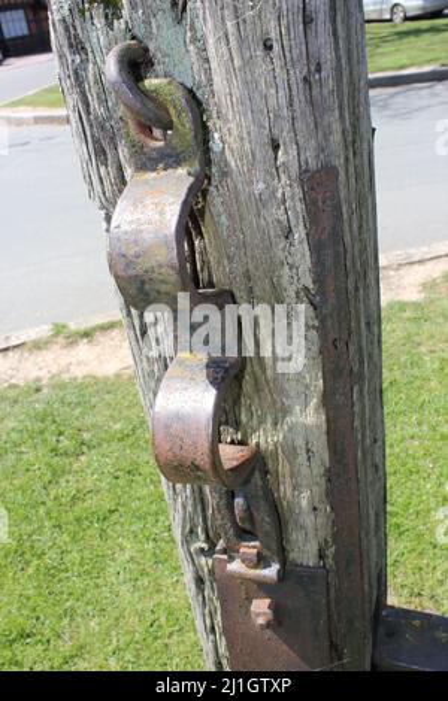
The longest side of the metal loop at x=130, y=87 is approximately 6.3 cm.
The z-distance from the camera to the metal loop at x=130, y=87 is 71.5 cm.
